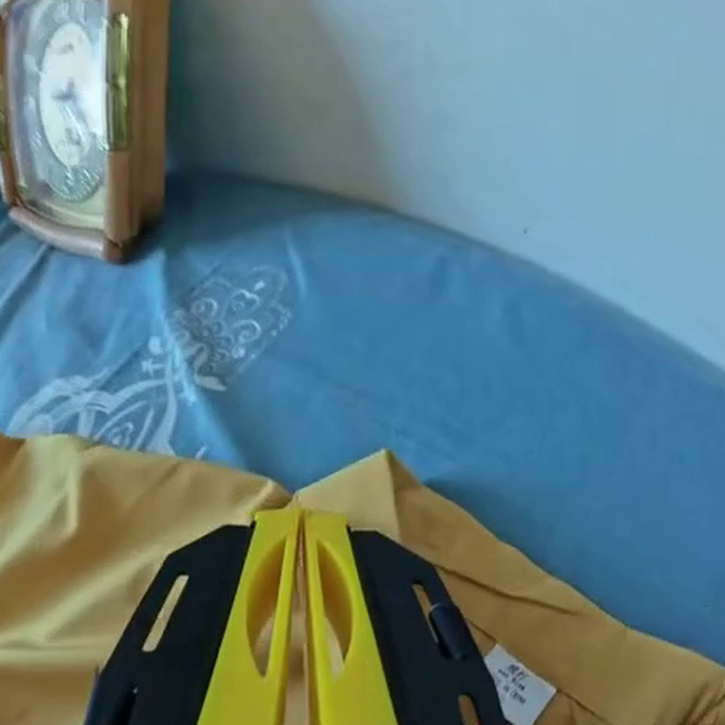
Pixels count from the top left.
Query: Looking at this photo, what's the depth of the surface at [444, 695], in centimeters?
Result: 6.0 centimeters.
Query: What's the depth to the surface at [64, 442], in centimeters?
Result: 27.2 centimeters.
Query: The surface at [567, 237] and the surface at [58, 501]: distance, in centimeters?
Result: 42.4 centimeters.
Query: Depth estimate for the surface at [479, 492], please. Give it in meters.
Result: 0.246 meters.
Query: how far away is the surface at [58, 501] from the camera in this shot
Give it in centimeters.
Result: 24.6 centimeters.
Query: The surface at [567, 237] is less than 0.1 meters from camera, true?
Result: No.
